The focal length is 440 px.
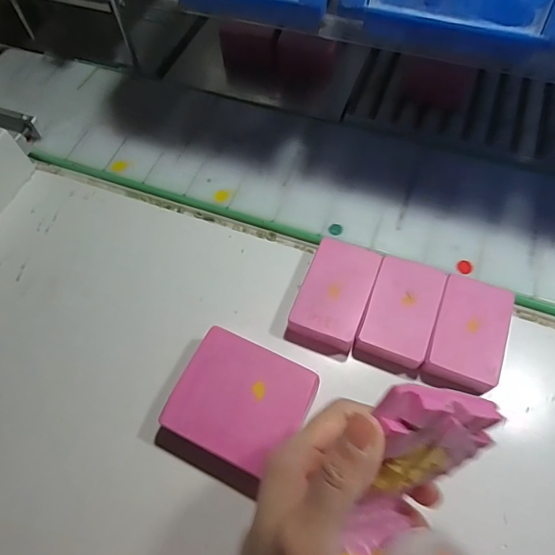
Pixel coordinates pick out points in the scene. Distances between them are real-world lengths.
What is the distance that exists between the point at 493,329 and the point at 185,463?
20.8 cm

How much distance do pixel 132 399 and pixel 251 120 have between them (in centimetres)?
25.3

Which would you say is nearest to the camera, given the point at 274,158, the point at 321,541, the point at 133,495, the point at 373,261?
the point at 321,541

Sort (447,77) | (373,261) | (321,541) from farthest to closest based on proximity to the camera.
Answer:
(447,77)
(373,261)
(321,541)

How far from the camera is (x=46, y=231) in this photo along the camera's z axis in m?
0.35

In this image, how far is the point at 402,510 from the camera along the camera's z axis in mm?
218

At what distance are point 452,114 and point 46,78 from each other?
0.38m

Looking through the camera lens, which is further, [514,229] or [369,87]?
[369,87]

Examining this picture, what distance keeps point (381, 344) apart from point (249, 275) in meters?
0.11

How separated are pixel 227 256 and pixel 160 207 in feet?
0.24

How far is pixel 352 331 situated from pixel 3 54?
1.476 ft

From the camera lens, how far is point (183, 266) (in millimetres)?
327

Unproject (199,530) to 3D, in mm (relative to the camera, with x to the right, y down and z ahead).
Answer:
(-44, 141, 243)

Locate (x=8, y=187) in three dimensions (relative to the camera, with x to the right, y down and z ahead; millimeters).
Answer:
(-218, -73, 354)

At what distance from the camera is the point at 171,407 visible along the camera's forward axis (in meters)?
0.26

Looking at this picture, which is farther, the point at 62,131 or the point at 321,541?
the point at 62,131

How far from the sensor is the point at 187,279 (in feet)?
1.05

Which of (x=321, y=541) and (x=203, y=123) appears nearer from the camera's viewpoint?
(x=321, y=541)

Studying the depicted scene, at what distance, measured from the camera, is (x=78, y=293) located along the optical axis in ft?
1.03

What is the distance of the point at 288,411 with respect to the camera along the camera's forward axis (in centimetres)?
25.5

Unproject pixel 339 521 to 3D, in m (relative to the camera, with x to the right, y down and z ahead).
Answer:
(0.022, 0.088, 0.158)

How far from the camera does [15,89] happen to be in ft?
1.37

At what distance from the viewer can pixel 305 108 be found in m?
0.40
